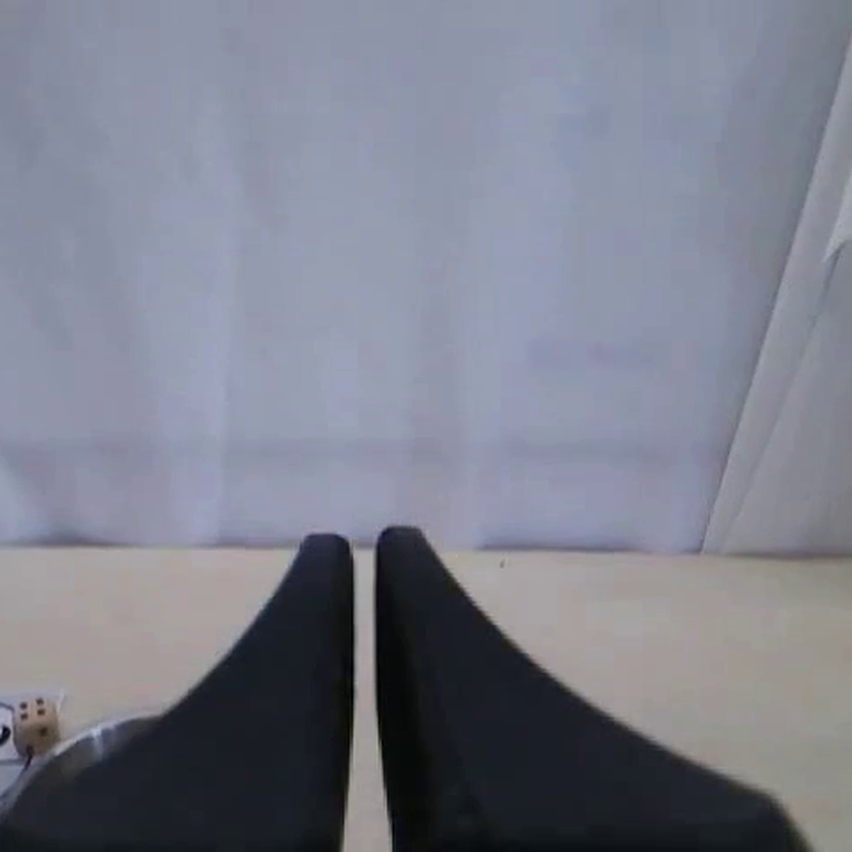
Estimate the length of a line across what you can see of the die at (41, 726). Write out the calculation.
Real size ≈ 3.2 cm
Endpoints: (13, 726), (59, 726)
Size in pixels = 59 - 13 = 46 px
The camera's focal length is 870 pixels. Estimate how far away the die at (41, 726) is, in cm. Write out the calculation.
Distance from the camera = focal length × real size / size in pixels = 870 × 3.2 / 46 = 60.5 cm
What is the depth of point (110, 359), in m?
0.801
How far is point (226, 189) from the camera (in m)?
0.728
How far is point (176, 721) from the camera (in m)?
0.071
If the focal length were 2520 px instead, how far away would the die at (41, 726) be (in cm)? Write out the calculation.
Distance from the camera = focal length × real size / size in pixels = 2520 × 3.2 / 46 = 175.3 cm
